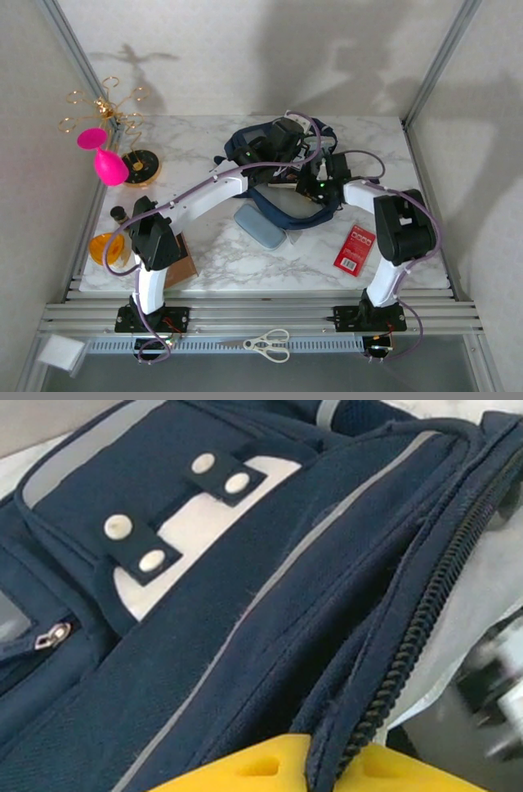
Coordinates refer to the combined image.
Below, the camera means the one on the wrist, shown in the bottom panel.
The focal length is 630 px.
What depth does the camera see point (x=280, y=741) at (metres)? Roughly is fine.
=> 0.09 metres.
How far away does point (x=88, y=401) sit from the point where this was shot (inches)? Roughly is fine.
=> 19 inches.
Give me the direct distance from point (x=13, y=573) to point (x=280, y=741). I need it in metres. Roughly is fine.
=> 0.31 metres.
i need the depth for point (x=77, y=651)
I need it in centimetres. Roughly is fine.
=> 34 centimetres.
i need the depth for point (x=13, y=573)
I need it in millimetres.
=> 364 millimetres.
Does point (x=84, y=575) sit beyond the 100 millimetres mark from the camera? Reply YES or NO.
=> YES.
